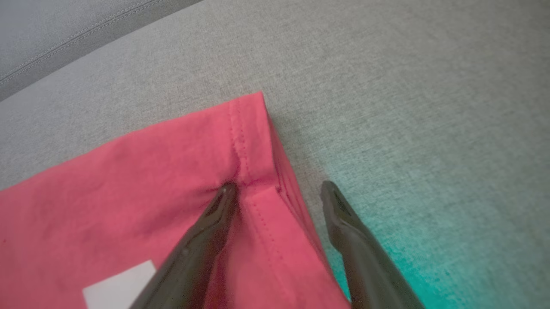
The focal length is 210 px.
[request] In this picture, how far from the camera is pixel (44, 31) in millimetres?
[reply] 311 mm.
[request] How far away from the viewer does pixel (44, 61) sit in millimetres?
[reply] 322 mm.
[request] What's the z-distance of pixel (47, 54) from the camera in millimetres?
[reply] 320 mm.
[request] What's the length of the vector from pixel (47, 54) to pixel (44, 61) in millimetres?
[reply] 13 mm.
